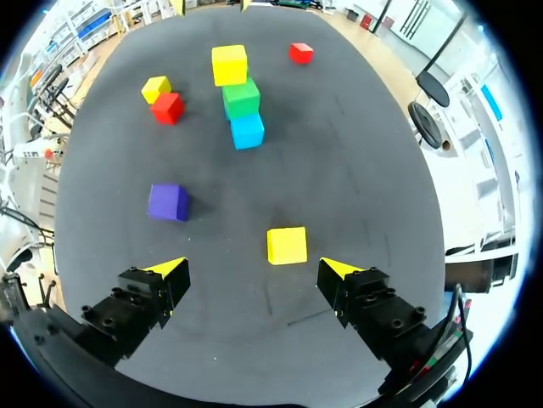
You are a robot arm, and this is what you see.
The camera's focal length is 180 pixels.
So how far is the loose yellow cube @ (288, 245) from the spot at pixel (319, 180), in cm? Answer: 8.9
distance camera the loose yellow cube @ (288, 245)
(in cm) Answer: 14.2
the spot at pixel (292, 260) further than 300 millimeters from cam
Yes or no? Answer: No
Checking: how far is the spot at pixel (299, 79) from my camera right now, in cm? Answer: 23.4
